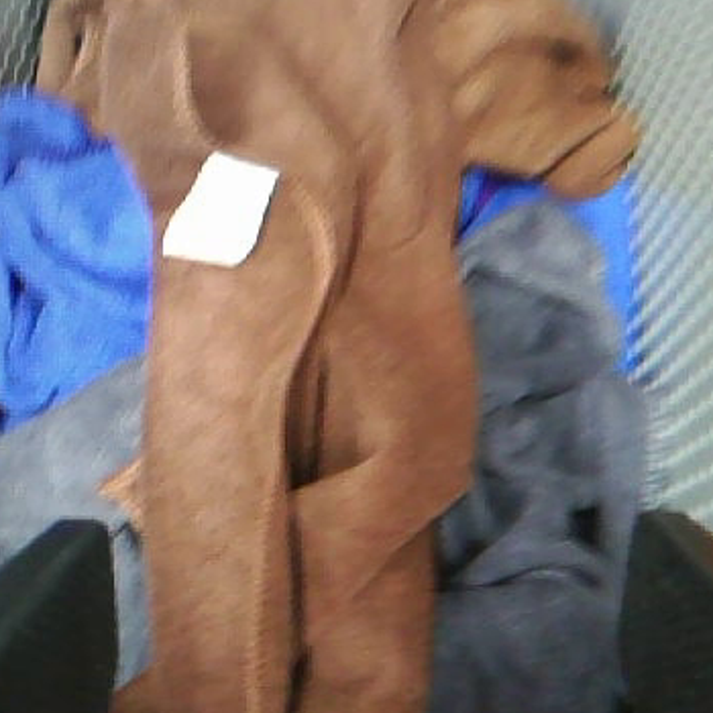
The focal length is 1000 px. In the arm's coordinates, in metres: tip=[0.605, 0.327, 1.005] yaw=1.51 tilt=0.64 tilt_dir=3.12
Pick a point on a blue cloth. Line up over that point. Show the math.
Blue cloth: pixel (45, 306)
Where the gripper would land: (366, 600)
Gap right in the picture ~ -0.111 m
Gap up in the picture ~ 0.095 m
Picture right, in the arm's axes = (cos(yaw), sin(yaw)) = (cos(1.51), sin(1.51)) = (0.061, 0.998)
Picture up, in the arm's axes = (-sin(yaw), cos(yaw)) = (-0.998, 0.061)
Move = gap right * picture right + gap up * picture up = -0.111 * (0.061, 0.998) + 0.095 * (-0.998, 0.061) = (-0.102, -0.105) m
Goal = tip + move = (0.605, 0.327) + (-0.102, -0.105) = (0.503, 0.222) m
Length of the move = sqrt((-0.102)**2 + (-0.105)**2) = 0.146 m
Already lined up (within 0.02 m)? 0.146 >= 0.02, so no
